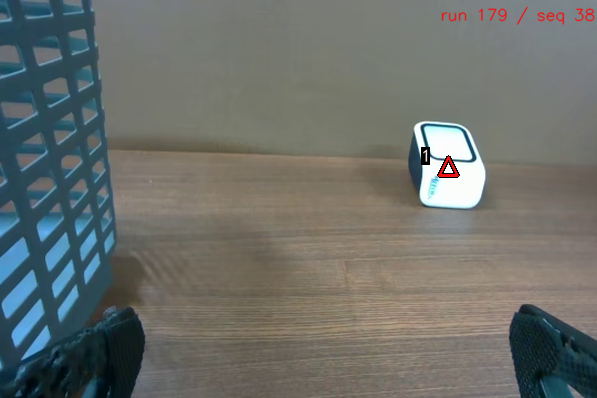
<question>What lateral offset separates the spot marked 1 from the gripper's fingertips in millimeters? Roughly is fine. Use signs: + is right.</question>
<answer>161</answer>
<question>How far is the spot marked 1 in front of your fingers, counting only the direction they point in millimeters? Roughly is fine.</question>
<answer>385</answer>
